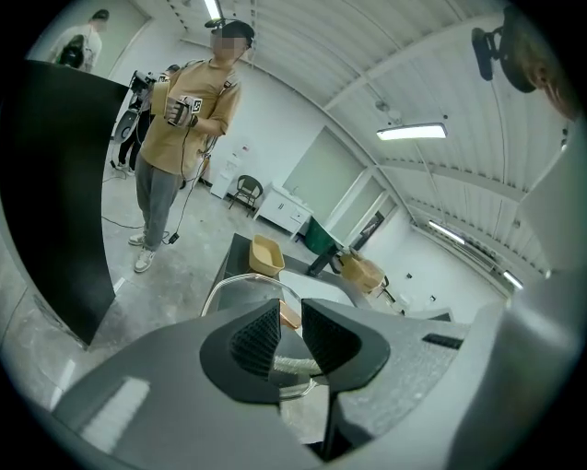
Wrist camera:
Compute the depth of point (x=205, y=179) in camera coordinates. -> around 101.8in
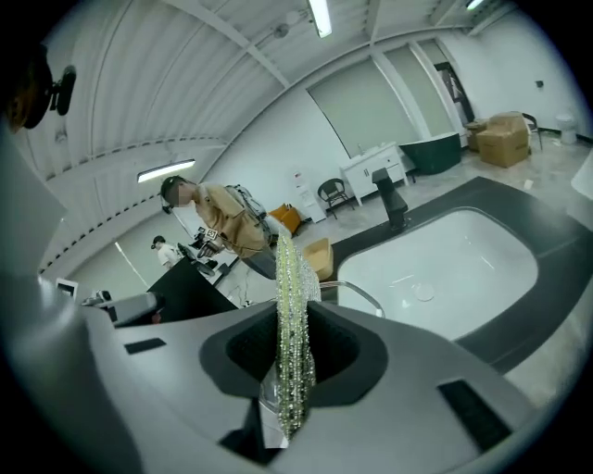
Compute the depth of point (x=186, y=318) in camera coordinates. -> around 21.0in
